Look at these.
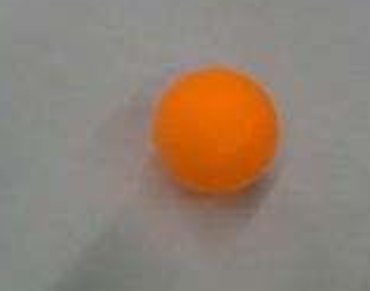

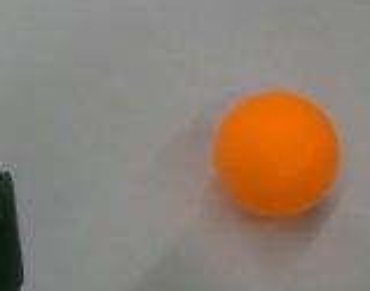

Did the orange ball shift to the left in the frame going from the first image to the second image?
no
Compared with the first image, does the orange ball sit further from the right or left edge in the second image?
left
